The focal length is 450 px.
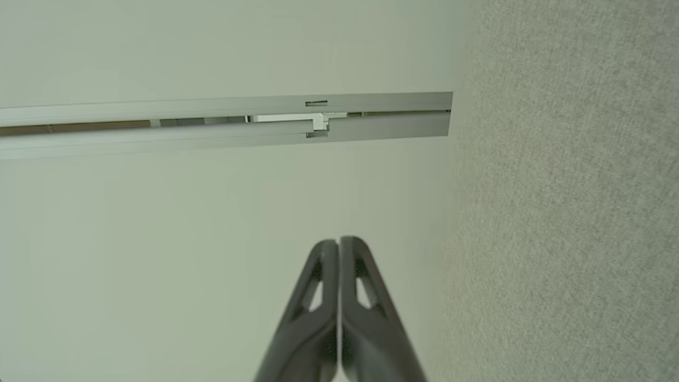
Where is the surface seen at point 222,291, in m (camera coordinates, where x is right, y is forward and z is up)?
(-0.235, 0.896, -0.204)

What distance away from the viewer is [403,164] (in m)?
0.793

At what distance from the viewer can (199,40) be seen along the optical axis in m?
0.672

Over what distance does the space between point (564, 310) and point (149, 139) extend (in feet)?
2.098

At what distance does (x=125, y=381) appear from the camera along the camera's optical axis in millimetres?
991

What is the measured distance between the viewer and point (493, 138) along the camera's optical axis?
1.019 feet

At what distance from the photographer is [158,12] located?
0.649 meters

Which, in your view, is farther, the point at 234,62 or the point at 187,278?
the point at 187,278

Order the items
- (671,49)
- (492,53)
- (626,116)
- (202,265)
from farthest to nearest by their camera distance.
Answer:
(202,265)
(492,53)
(626,116)
(671,49)

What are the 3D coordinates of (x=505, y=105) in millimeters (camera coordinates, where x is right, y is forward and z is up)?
(104, 289, 53)

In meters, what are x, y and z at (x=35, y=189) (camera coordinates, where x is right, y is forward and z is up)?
(-0.513, 0.741, 0.004)

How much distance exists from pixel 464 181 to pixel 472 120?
50mm

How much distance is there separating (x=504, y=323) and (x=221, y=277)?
2.230 ft

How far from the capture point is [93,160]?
2.398 ft

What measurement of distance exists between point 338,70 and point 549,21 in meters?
0.491

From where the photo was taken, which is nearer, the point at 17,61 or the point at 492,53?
the point at 492,53

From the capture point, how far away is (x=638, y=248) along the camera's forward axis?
0.179 m

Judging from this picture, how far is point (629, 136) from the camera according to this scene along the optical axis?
7.16 inches

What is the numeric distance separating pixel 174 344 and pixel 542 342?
0.887 metres

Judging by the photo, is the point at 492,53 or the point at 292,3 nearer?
the point at 492,53

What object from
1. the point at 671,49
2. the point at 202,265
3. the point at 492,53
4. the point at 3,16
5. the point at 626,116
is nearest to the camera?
the point at 671,49

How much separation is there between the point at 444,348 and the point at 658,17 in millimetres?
346

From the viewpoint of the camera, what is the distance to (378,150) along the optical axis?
0.776 m
